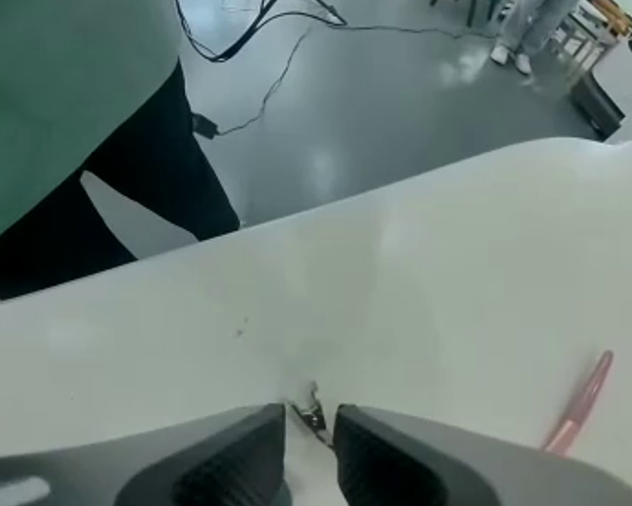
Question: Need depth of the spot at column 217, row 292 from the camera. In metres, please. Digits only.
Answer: 0.122

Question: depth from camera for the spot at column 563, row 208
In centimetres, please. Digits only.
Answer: 14.6

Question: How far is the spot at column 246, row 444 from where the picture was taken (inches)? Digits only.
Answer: 3.1

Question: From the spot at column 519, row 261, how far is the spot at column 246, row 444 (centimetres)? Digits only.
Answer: 15.6

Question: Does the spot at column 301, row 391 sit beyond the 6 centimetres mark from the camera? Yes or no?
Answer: yes

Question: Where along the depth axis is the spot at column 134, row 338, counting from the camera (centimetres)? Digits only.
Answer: 11.2

